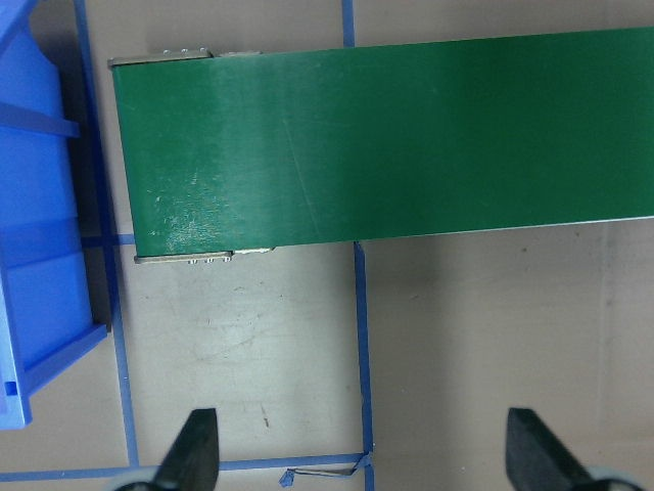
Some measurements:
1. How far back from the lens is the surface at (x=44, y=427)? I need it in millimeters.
roughly 477 millimeters
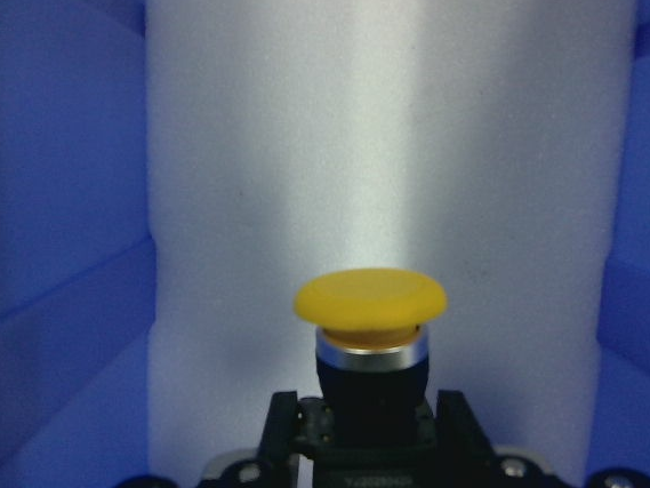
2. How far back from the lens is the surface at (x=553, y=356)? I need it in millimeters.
roughly 209 millimeters
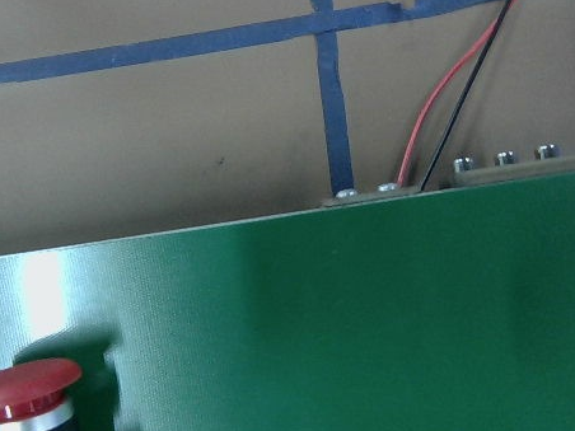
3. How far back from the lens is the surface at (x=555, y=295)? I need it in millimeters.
roughly 205 millimeters
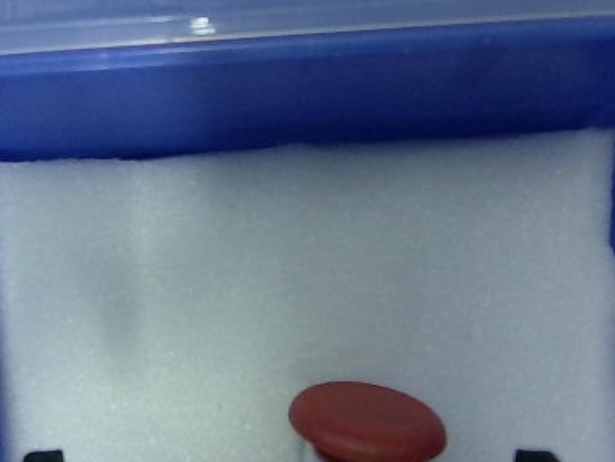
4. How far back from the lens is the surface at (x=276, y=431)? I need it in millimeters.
roughly 204 millimeters
